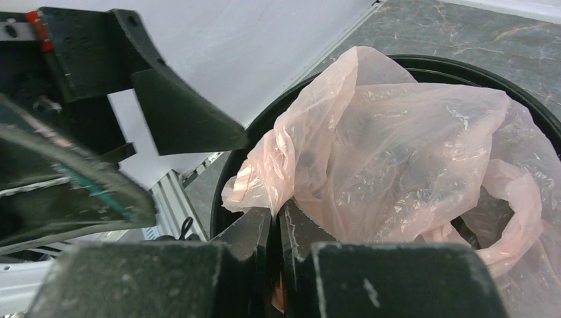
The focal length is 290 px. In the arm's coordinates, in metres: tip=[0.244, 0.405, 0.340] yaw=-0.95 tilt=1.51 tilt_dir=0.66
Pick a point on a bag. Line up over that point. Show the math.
Bag: pixel (397, 146)
Going straight down, the gripper lands at: (276, 192)
Offset right in the picture ≈ 0.063 m
Offset up in the picture ≈ 0.023 m
Picture right, in the arm's axes = (cos(yaw), sin(yaw)) = (cos(-0.95), sin(-0.95)) = (0.582, -0.813)
Picture up, in the arm's axes = (-sin(yaw), cos(yaw)) = (0.813, 0.582)
Move = offset right · picture right + offset up · picture up = 0.063 · (0.582, -0.813) + 0.023 · (0.813, 0.582) = (0.055, -0.038) m
Goal = tip + move = (0.244, 0.405) + (0.055, -0.038) = (0.299, 0.367) m
Length of the move = √(0.055² + (-0.038)²) = 0.067 m
Lined up before the move (within 0.02 m)? 0.067 ≥ 0.02, so no
